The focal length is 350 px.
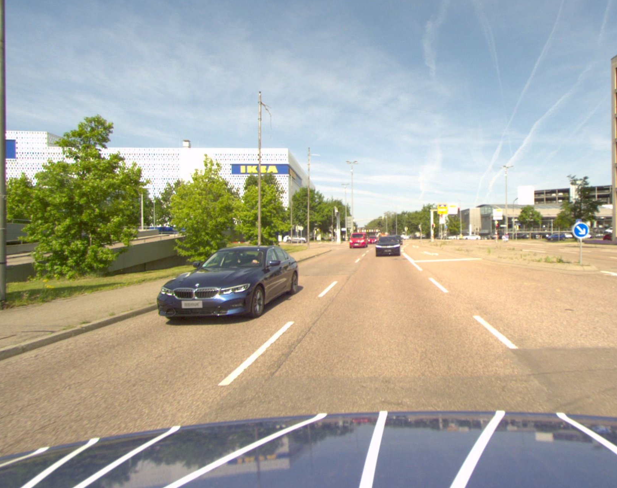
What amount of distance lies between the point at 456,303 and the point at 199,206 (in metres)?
21.6

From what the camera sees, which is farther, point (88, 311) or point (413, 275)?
point (413, 275)

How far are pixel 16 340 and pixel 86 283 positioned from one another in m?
10.0

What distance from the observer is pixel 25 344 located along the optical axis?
6740mm

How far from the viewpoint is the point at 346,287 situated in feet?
39.0

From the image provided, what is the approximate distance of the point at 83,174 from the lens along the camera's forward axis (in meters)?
16.7

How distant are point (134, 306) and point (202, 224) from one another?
1751 cm

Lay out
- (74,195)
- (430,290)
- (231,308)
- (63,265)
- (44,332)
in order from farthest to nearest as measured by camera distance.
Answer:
(63,265)
(74,195)
(430,290)
(44,332)
(231,308)

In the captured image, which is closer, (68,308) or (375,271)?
(68,308)

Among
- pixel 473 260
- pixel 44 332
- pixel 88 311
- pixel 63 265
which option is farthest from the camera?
pixel 473 260

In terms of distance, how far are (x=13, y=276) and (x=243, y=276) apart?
13572 mm

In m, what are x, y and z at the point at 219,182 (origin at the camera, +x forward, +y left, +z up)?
(26.80, 5.87, 4.41)

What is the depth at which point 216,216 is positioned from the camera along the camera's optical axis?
2839cm

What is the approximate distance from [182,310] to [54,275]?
11943 millimetres

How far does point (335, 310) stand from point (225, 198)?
64.9ft

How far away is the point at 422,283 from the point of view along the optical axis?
475 inches

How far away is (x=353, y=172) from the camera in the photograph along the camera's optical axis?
59.8 m

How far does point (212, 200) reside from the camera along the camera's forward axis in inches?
1064

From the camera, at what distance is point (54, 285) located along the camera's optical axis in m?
16.0

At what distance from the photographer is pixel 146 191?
54.3 feet

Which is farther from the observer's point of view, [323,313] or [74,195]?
[74,195]

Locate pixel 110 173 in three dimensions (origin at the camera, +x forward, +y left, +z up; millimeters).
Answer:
(16522, 7813, 2956)

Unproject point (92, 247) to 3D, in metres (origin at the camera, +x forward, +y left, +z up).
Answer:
(16.63, 8.51, -0.12)
